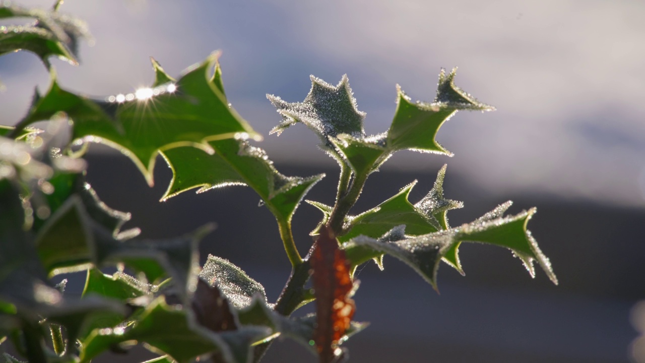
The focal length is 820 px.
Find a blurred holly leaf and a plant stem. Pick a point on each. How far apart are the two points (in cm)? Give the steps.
Blurred holly leaf: pixel (149, 115), depth: about 15.8 cm
Plant stem: pixel (287, 300), depth: about 18.9 cm
Difference in the image plane: about 4.7 cm
Depth difference = 18.9 - 15.8 = 3.1 cm
Distance = sqrt(difference in the image plane^2 + depth difference^2) = sqrt(4.7^2 + 3.1^2) = 5.6 cm
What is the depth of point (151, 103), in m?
0.16
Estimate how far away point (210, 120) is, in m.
0.16
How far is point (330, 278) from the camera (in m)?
0.15
